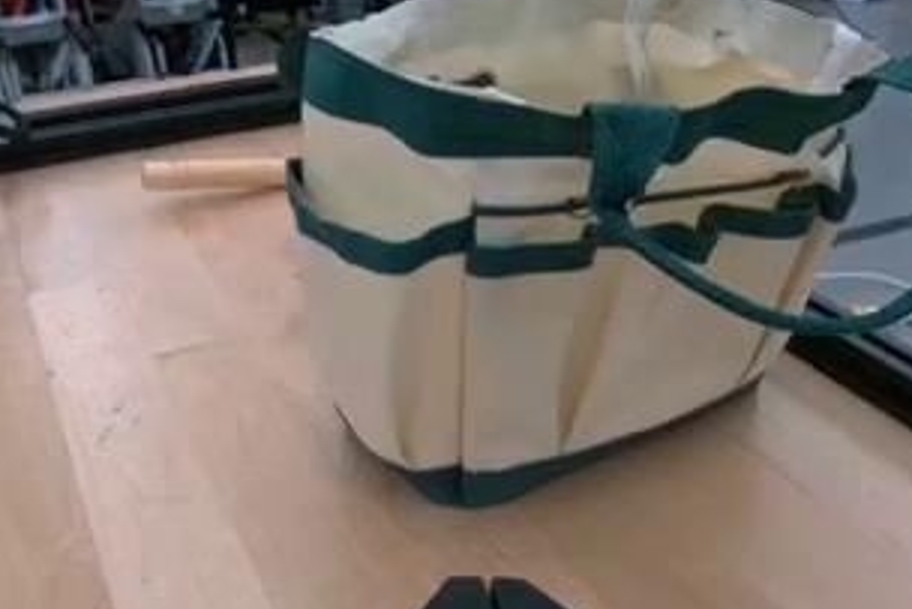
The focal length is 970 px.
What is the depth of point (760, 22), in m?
0.334
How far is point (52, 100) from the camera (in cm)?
75.4
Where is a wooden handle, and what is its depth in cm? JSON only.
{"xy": [184, 172], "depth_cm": 60.4}
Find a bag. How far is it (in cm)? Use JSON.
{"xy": [571, 178], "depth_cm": 26.1}
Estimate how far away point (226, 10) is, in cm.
224.3
